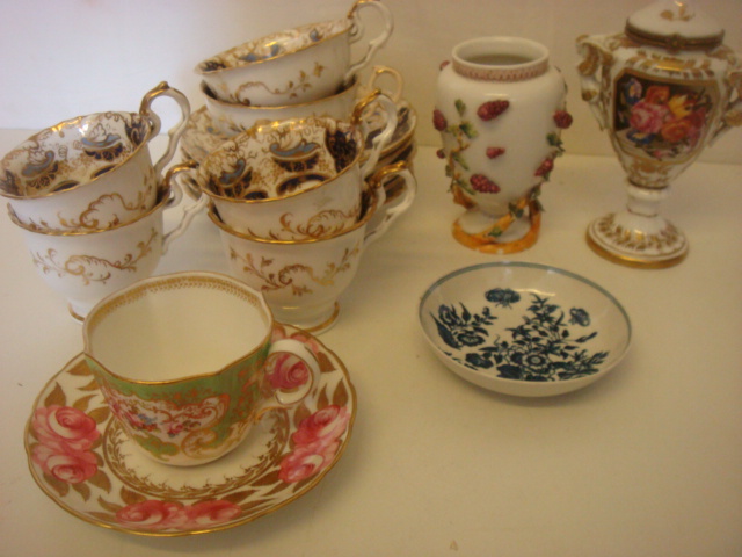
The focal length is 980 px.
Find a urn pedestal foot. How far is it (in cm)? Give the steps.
Position in the image: (637, 240)
Edges: (587, 232), (686, 248)
Span in the image = sqrt((686 - 587)^2 + (248 - 232)^2) = 100 px
Actual span ≈ 5.7 cm
Depth = focal length * actual span / span in the image = 980 * 5.7 / 100 = 55.9 cm
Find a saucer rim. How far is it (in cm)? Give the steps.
Position in the image: (213, 528)
Edges: (33, 477), (353, 424)
Span in the image = sqrt((353 - 33)^2 + (477 - 424)^2) = 324 px
Actual span ≈ 13.1 cm
Depth = focal length * actual span / span in the image = 980 * 13.1 / 324 = 39.6 cm
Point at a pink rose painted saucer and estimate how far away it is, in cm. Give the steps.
Position in the image: (175, 491)
Edges: (31, 470), (349, 438)
Span in the image = sqrt((349 - 31)^2 + (470 - 438)^2) = 320 px
Actual span ≈ 13.5 cm
Depth = focal length * actual span / span in the image = 980 * 13.5 / 320 = 41.3 cm
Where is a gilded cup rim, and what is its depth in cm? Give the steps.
Position in the image: (143, 291)
Edges: (82, 326), (270, 310)
Span in the image = sqrt((270 - 82)^2 + (326 - 310)^2) = 189 px
Actual span ≈ 8.3 cm
Depth = focal length * actual span / span in the image = 980 * 8.3 / 189 = 43.0 cm
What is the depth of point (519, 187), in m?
0.538
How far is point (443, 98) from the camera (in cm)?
52.5
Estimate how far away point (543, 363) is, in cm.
48.0
